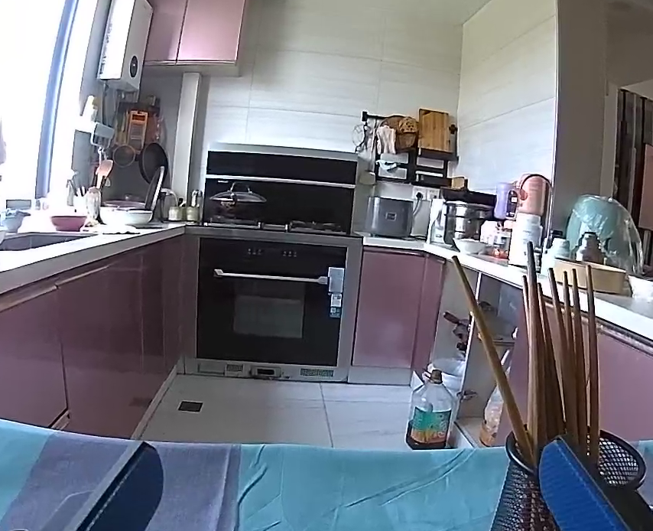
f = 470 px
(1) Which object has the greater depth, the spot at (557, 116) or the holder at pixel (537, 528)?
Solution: spot at (557, 116)
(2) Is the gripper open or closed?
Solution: Open
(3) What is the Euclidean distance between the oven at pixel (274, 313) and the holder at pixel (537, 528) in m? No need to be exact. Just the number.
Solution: 2.2
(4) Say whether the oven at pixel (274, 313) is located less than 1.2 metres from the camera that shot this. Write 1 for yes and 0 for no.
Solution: 0
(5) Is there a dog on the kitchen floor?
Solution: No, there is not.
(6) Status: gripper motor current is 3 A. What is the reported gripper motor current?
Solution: The reported gripper motor current is 3 A.
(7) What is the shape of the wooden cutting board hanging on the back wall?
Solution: The cutting board is roughly rectangular.
